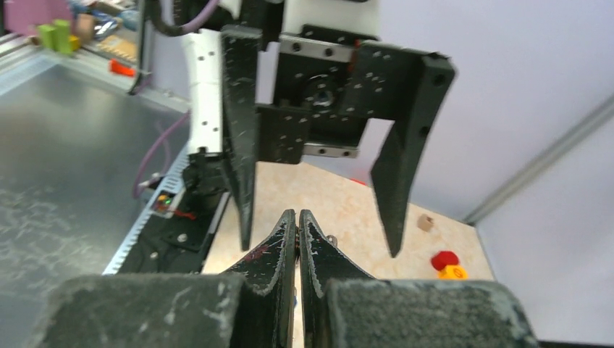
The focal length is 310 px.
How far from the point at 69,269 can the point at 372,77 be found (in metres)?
0.494

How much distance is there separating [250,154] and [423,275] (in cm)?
66.1

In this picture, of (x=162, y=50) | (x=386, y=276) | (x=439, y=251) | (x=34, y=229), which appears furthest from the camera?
(x=439, y=251)

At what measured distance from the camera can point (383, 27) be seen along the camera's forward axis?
2.123 ft

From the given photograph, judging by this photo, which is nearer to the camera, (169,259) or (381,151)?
(381,151)

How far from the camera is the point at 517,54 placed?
65.5cm

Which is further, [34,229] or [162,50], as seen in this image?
[162,50]

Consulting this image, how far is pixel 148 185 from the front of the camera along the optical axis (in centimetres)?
58.2

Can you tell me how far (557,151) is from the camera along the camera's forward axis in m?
0.776

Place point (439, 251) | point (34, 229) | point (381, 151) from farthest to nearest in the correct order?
point (439, 251) > point (34, 229) > point (381, 151)

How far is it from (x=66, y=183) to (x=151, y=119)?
0.236 meters

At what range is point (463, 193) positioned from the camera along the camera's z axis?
92.7cm

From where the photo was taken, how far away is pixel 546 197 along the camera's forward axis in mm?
783

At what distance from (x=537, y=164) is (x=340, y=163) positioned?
51.6 cm

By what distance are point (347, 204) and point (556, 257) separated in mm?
493

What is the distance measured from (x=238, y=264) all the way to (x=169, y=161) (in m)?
0.627

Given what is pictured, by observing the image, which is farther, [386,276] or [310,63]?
[386,276]

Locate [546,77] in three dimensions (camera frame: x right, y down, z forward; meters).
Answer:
(0.526, -0.217, 0.680)

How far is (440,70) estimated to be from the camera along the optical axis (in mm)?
182

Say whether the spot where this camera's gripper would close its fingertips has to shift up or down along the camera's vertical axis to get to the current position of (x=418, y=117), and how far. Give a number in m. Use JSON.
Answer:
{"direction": "up", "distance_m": 0.057}

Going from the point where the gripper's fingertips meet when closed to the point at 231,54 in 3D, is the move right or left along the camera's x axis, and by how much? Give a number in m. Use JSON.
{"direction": "left", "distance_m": 0.036}

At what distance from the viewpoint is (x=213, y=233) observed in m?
0.579

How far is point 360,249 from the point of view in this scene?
69.3 centimetres

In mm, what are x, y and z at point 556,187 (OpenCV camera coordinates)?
(619, 28, 768)

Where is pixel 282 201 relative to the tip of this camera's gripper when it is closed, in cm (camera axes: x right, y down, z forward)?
(-5.2, 3.5, 55.3)

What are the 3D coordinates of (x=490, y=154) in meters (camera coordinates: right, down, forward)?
(0.487, -0.057, 0.826)

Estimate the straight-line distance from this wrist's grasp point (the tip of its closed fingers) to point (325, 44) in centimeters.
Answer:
10.6
